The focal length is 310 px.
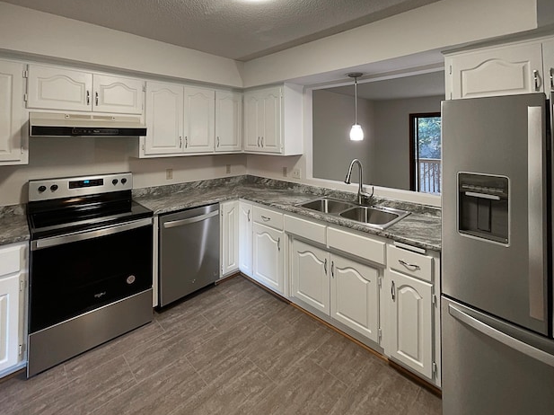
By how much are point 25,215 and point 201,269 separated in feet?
4.83

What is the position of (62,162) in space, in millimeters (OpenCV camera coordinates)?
(-1810, -382, 2617)

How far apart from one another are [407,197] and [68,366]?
2.80m

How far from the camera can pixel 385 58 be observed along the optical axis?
7.27ft

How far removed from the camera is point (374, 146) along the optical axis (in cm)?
645

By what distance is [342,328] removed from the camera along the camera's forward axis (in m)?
2.49

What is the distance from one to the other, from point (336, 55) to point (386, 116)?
414 centimetres

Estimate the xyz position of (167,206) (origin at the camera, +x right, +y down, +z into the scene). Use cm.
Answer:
(-96, -1, 274)

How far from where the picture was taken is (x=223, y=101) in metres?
3.44

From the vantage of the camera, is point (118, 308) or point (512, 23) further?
point (118, 308)

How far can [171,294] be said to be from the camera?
2787 millimetres

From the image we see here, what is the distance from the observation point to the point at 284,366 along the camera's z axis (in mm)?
2128

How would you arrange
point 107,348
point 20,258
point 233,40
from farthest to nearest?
point 233,40 → point 107,348 → point 20,258

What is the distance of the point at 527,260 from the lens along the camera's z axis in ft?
4.25

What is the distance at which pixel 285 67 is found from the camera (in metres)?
2.97

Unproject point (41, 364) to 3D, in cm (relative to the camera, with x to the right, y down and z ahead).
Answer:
(-155, 103, 205)

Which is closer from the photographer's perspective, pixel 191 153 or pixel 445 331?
pixel 445 331

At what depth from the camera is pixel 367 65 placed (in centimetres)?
238

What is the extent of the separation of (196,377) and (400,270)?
1.48m

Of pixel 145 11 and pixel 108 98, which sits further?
pixel 108 98

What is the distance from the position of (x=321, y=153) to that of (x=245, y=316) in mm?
2897

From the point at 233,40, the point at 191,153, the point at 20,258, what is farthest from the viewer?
the point at 191,153

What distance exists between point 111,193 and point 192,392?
184 centimetres
